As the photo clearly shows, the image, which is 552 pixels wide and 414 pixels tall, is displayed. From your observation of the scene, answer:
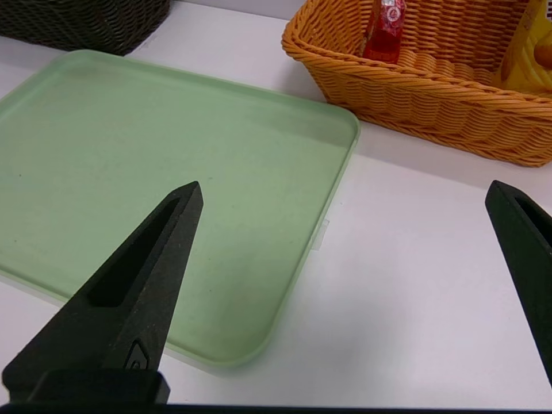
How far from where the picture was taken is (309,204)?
1.087 feet

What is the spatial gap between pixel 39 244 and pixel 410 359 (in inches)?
12.11

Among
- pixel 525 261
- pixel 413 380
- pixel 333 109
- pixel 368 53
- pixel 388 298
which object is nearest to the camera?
pixel 525 261

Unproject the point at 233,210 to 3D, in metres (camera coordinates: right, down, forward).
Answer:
(-0.037, 0.003, 0.335)

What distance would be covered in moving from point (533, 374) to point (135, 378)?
10.65 inches

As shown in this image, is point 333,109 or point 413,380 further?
point 333,109

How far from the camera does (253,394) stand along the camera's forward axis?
0.793 ft

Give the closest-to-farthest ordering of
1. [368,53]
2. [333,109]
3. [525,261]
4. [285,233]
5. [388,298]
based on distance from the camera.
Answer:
[525,261] → [388,298] → [285,233] → [368,53] → [333,109]

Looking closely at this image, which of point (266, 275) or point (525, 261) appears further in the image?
point (266, 275)

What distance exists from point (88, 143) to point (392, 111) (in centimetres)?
30.9

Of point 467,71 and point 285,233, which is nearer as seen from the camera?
point 285,233

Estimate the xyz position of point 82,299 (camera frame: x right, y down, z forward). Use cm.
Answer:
(-4.0, 2.0, 8.2)

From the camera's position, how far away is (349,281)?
0.28 metres

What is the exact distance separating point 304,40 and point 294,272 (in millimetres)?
213

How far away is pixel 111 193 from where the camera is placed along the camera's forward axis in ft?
1.17

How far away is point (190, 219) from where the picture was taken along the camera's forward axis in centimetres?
12.0

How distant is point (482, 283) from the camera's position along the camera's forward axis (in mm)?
273

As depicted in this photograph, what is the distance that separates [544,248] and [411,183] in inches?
10.27

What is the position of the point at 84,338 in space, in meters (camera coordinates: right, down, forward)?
(-0.035, 0.025, 0.073)

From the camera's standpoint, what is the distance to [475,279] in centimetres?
27.6

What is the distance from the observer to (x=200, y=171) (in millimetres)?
367

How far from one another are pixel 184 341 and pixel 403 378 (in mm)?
151

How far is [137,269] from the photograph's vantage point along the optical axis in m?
0.09
